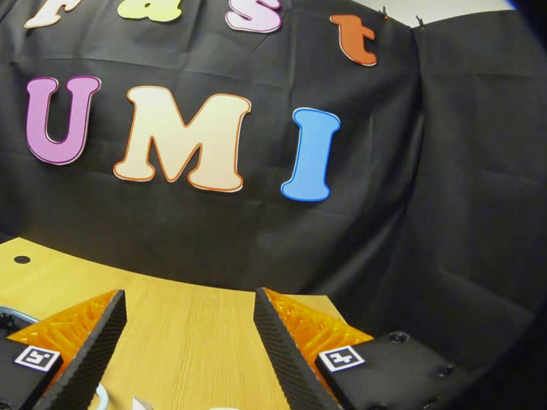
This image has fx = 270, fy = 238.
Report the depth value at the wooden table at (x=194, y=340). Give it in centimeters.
roughly 47.4 cm
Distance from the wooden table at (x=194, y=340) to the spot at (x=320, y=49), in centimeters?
roughly 105.5 cm
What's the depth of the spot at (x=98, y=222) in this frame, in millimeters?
roughly 642 mm
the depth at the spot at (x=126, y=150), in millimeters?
roughly 631 mm
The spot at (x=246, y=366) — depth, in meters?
roughly 0.434 m
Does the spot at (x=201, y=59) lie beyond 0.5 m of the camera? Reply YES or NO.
YES
